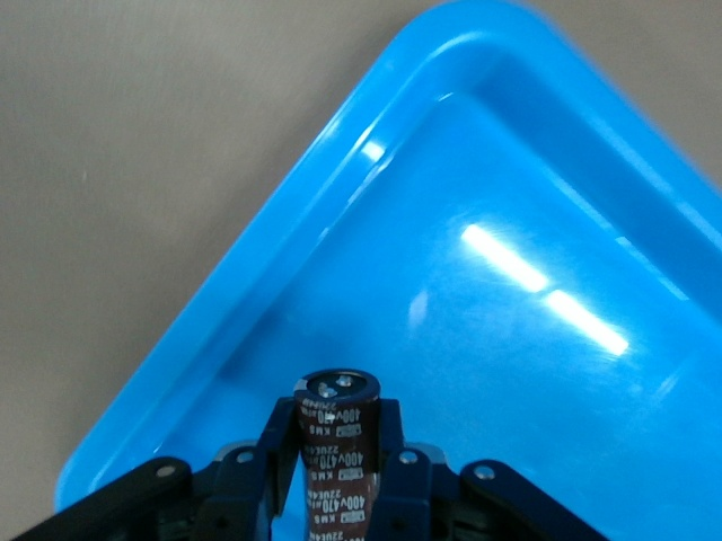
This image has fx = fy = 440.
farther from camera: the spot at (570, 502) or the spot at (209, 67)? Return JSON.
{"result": "spot at (570, 502)"}
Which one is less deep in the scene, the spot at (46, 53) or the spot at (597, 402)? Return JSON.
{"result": "spot at (46, 53)"}
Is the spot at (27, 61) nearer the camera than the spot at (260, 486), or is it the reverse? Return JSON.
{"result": "spot at (260, 486)"}
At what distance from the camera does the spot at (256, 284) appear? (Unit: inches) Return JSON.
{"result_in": 5.9}
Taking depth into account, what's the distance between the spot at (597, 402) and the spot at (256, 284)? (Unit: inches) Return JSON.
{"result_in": 6.2}
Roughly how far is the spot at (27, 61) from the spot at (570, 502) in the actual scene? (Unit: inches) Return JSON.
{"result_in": 11.5}
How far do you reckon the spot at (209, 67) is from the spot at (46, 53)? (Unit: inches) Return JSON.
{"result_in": 2.3}
